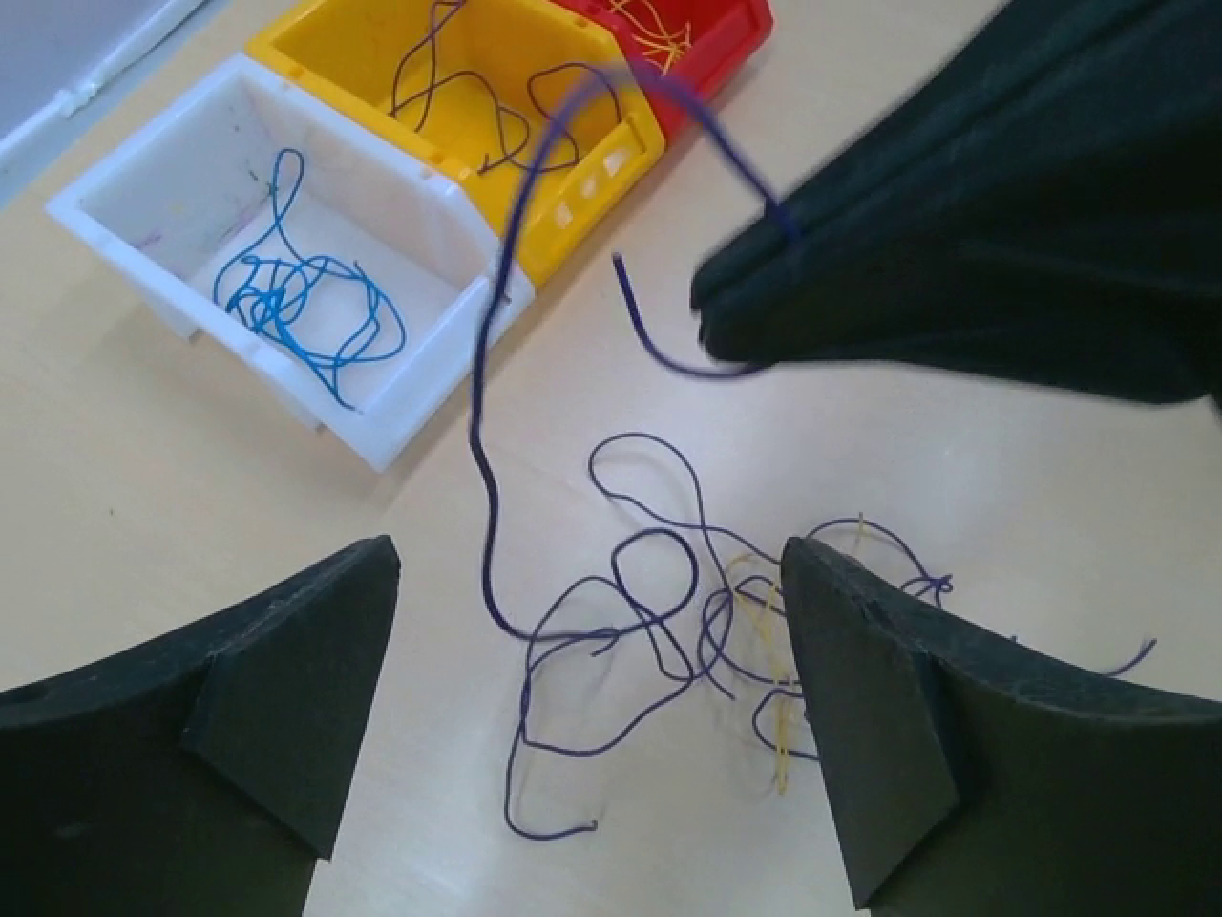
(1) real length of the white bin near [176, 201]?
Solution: My estimate is 184 millimetres.
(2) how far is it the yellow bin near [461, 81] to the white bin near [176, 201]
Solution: About 178 millimetres.
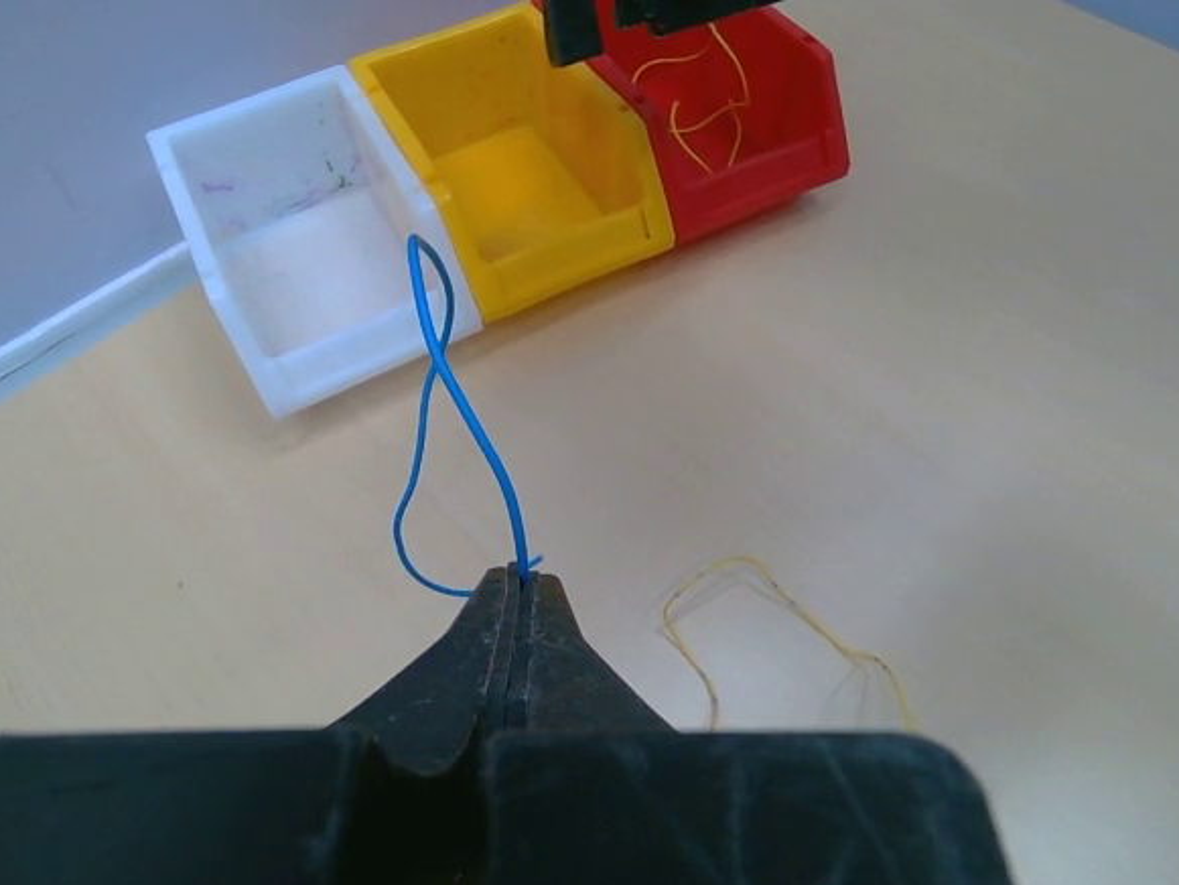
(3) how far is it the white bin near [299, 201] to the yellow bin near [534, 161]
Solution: About 154 millimetres.
